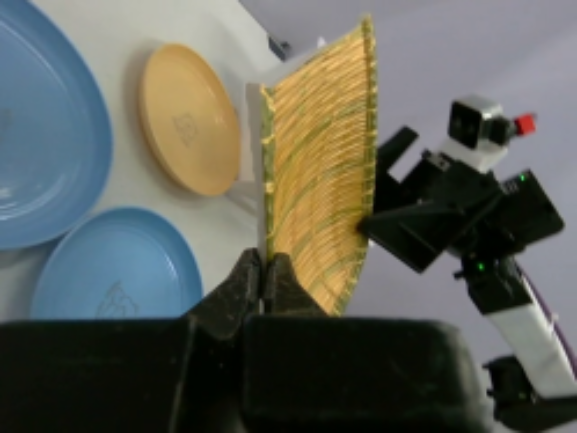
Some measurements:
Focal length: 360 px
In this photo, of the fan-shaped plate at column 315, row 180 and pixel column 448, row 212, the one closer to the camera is the fan-shaped plate at column 315, row 180.
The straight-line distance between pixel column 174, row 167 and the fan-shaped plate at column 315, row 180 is 27 centimeters.
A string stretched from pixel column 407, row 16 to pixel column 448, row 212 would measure 76 centimeters.
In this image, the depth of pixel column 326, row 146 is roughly 21 centimeters.
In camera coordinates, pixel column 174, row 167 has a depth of 44 centimeters.
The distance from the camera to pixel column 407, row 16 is 86 centimeters.
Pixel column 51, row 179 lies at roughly 29 centimeters from the camera.
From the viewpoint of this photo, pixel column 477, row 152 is 34 centimeters away.
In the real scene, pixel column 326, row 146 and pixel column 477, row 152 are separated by 21 centimeters, point to point.
